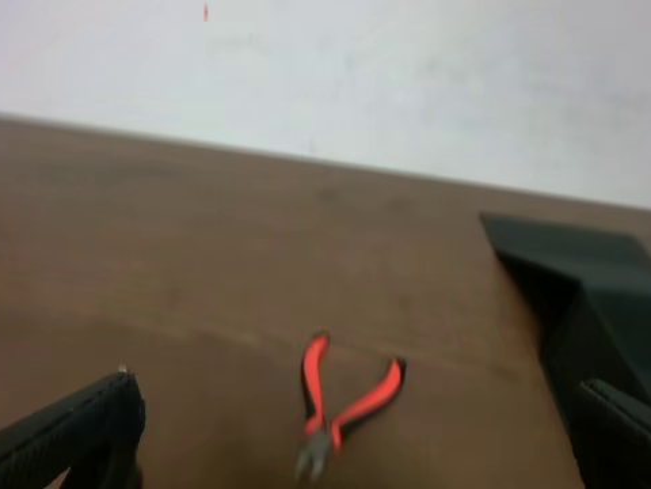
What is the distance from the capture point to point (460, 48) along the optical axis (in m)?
0.509

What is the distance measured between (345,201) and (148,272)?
23.4 centimetres

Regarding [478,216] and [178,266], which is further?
[478,216]

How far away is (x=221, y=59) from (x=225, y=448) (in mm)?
461

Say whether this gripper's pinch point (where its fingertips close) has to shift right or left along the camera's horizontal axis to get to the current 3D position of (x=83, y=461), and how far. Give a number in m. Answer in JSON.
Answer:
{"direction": "left", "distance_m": 0.050}

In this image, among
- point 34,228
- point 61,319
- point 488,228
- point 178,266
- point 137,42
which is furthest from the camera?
point 137,42

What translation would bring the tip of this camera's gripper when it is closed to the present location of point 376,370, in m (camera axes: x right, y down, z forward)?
(0.031, 0.057, 0.221)

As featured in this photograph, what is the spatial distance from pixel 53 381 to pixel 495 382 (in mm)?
298

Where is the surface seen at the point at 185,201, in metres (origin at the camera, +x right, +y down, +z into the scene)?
(-0.150, -0.046, 0.488)

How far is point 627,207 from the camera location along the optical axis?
591 millimetres

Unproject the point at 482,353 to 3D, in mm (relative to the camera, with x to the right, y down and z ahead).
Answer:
(124, 86, 338)

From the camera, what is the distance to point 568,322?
300 millimetres

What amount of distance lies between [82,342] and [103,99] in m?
0.408

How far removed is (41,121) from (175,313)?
44.9 centimetres

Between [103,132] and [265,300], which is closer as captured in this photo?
[265,300]

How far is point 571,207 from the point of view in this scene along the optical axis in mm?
573

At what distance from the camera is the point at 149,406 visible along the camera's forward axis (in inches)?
10.94

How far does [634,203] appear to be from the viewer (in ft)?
1.930

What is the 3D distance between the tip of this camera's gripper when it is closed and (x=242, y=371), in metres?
0.226

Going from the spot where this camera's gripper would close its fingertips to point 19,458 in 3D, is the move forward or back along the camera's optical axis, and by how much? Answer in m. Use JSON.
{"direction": "back", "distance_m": 0.029}

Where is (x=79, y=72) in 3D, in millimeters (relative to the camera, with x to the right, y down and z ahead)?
(-316, -221, 590)

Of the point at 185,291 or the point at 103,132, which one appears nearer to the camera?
the point at 185,291

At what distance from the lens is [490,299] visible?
0.395 m

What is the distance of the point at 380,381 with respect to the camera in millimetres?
308

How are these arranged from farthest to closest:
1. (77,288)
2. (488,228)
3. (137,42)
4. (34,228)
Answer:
(137,42) → (488,228) → (34,228) → (77,288)

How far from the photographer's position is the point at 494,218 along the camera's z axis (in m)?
0.525

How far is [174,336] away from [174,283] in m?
0.061
